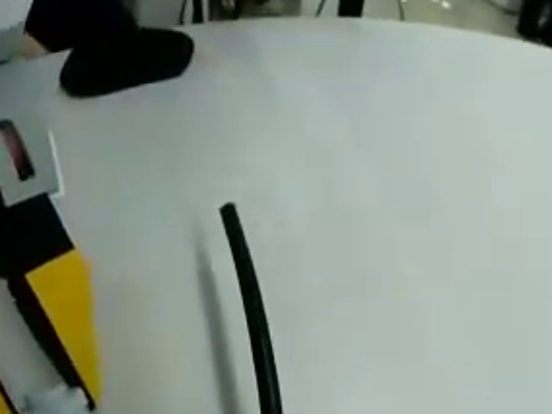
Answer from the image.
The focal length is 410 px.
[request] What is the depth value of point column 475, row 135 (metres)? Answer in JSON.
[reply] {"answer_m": 0.268}
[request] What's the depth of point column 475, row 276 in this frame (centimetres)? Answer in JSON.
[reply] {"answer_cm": 18.4}
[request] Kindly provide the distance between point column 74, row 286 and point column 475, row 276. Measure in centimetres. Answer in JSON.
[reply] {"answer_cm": 17.5}
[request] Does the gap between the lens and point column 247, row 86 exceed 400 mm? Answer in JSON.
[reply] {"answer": false}
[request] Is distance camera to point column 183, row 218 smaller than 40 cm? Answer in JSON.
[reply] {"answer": true}
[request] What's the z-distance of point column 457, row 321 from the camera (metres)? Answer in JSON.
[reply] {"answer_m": 0.166}
